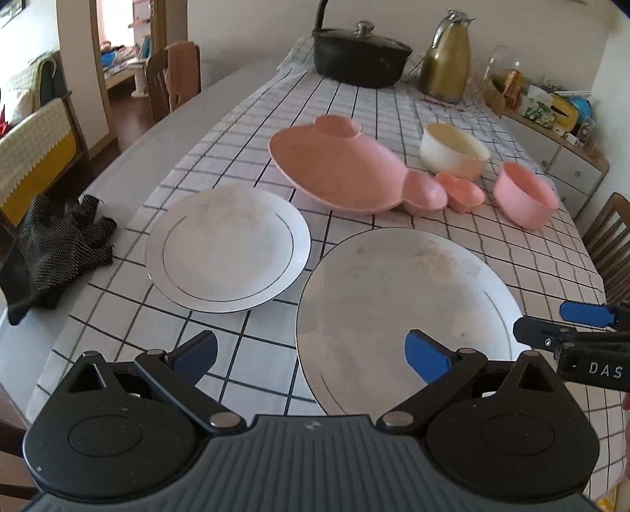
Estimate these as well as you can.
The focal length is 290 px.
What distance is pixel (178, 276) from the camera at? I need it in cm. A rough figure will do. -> From where the picture was taken, pixel (178, 276) is about 24 centimetres away.
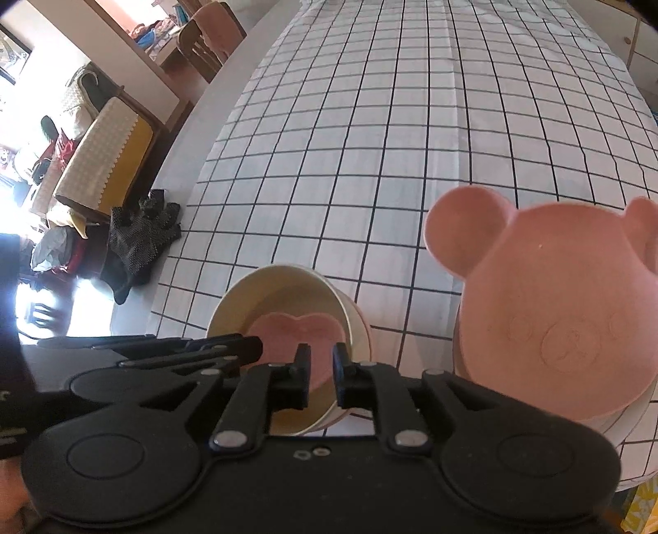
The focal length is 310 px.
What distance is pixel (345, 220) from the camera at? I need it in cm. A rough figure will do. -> From where the picture was taken, pixel (345, 220) is about 30 centimetres away.
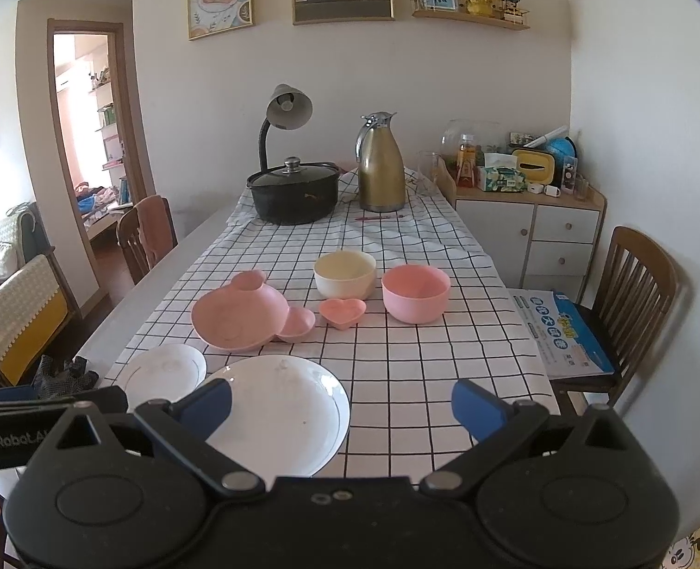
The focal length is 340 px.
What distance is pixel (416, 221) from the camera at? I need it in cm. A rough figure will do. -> From where the picture was taken, pixel (416, 221) is about 90 centimetres away.
